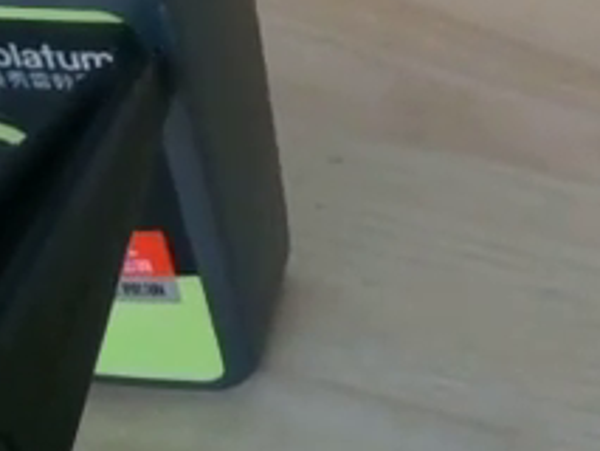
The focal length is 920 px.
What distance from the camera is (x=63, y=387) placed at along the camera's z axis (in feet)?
0.32

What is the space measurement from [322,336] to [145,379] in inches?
1.40

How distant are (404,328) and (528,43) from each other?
0.10 meters

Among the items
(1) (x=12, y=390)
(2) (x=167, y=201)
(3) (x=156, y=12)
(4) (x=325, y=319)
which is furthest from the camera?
(4) (x=325, y=319)

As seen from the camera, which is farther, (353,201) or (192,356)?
(353,201)

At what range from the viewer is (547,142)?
0.23m

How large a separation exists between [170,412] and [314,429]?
2.8 centimetres

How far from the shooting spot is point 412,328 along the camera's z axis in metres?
0.20

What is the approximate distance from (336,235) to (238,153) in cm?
6.4

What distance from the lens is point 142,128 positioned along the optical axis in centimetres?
11.9

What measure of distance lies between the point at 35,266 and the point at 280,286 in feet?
0.39

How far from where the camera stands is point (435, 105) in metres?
0.24

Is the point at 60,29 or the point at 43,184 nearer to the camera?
the point at 43,184

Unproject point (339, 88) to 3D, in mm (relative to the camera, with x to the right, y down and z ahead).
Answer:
(11, -36, 247)

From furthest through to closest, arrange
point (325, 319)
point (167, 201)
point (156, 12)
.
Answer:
point (325, 319) → point (167, 201) → point (156, 12)

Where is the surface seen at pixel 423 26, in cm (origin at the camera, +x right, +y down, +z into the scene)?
(3.6, -5.7, 26.1)

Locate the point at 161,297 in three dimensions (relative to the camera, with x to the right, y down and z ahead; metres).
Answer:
(-0.023, 0.012, 0.171)

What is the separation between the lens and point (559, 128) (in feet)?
0.76

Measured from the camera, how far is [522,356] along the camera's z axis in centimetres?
19.0

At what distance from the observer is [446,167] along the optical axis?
22.6 centimetres

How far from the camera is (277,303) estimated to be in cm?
20.7
